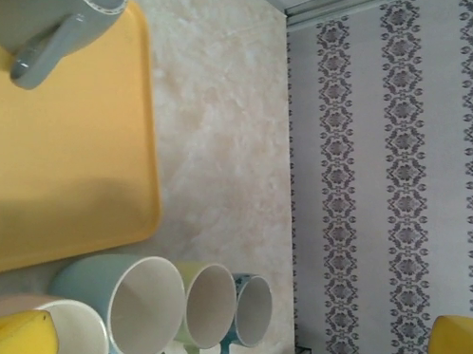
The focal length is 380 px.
Rotating the image by a half turn, which half holds the yellow tray located at 50,166, right or left? -> right
Which direction, left or right, would a camera pan that heads toward the yellow tray located at 50,166? -> left
